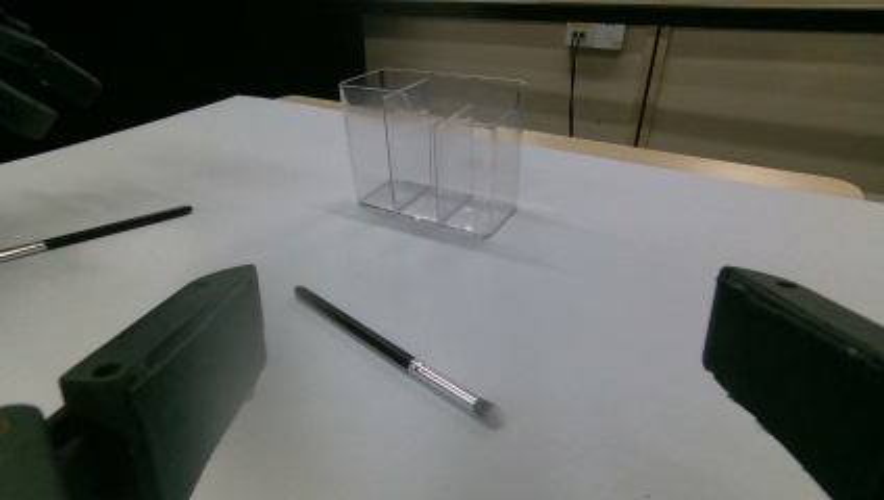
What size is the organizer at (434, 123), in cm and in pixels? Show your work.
Actual size: about 13.2 cm
Edge pixels: (349, 143), (520, 159)
Size in the image = sqrt((520 - 349)^2 + (159 - 143)^2) = 172 px
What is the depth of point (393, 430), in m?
0.203
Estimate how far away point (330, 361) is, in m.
0.238
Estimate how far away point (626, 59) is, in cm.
134.3
